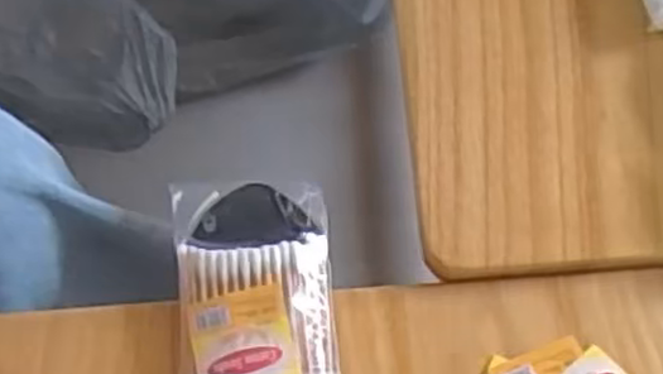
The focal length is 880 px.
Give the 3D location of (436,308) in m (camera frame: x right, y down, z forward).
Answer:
(0.044, 0.051, 0.366)

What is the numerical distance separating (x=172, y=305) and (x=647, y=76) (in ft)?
0.771

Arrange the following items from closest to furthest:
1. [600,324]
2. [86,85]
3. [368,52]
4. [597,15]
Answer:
[600,324] → [597,15] → [86,85] → [368,52]

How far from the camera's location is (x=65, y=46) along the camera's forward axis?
87.0cm

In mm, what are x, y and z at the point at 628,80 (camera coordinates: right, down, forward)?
(136, -49, 398)

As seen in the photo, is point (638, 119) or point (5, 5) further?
point (5, 5)

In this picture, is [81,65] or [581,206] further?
[81,65]

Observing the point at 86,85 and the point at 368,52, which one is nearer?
the point at 86,85

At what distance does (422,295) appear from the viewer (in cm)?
36.9

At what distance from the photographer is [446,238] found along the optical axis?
14.54 inches

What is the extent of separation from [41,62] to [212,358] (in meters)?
0.593

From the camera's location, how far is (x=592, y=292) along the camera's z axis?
1.190 ft

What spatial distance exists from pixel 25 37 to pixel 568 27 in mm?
609

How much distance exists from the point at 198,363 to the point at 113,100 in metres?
0.566

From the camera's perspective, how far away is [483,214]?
14.66 inches

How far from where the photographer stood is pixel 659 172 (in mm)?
380

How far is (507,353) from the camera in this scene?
357 millimetres

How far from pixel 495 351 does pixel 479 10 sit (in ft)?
0.543

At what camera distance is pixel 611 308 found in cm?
36.0

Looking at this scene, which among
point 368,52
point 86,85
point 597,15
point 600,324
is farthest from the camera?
point 368,52

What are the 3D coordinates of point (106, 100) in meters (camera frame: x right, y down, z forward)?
(-0.215, -0.082, 0.868)

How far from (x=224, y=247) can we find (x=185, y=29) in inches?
27.43

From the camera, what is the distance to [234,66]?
987 millimetres
